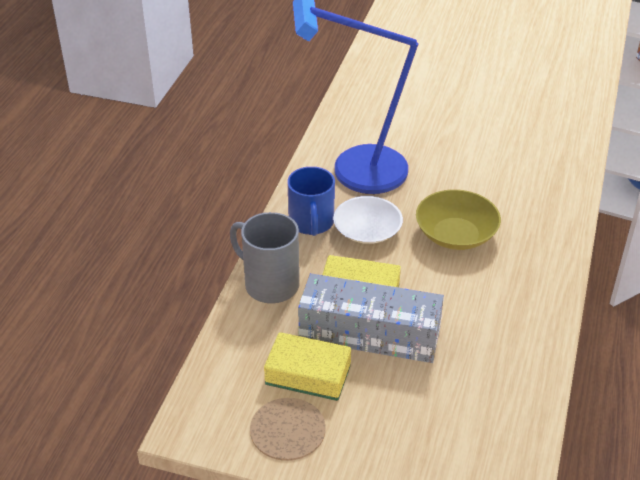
Point (309, 446) sits 1.33 m from the camera.
Seen from the camera, point (171, 301) lies further off than point (384, 182) by about 1.09 m.
Of the pair the sponge seen at (307, 366) and the bowl seen at (368, 219), the one farther out is the bowl.
From the lens, the box seen at (371, 317) is about 1.41 m away.
